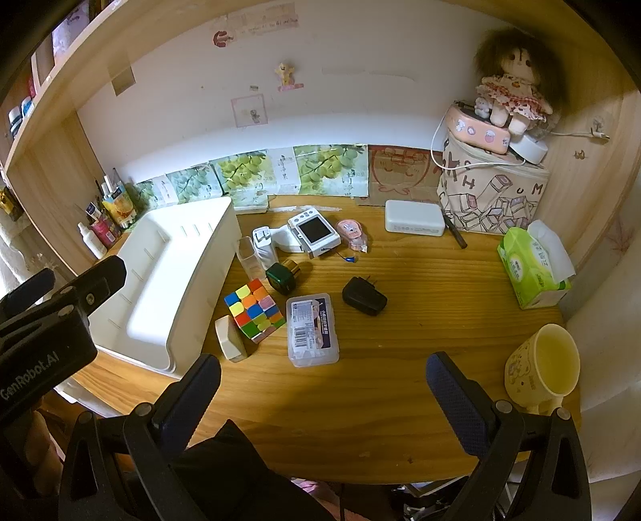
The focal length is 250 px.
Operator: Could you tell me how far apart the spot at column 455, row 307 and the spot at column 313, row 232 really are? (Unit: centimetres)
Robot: About 25.8 centimetres.
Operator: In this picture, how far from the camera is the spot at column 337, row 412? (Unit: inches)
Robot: About 10.9 inches.
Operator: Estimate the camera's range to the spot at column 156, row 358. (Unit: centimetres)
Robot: About 33.3 centimetres.
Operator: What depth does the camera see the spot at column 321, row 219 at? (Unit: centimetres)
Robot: About 41.5 centimetres.
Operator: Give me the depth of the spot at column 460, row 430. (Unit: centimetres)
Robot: About 6.8 centimetres.
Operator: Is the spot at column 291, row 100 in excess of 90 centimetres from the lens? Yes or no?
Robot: No.
